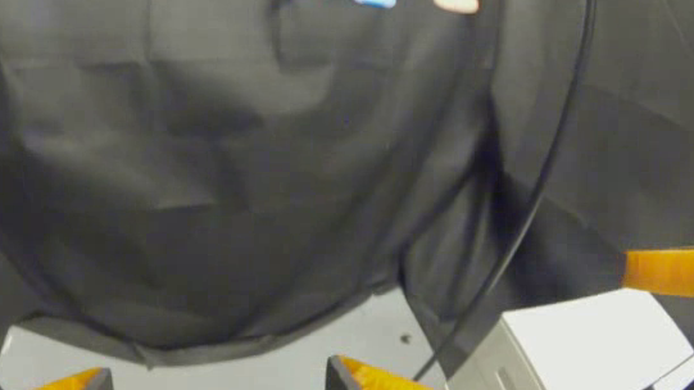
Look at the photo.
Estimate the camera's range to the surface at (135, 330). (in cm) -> Approx. 93.2 cm.
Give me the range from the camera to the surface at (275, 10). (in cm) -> Approx. 88.6 cm.
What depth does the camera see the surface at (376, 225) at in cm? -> Approx. 124.0 cm.
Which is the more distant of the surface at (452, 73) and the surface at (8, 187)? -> The surface at (452, 73).
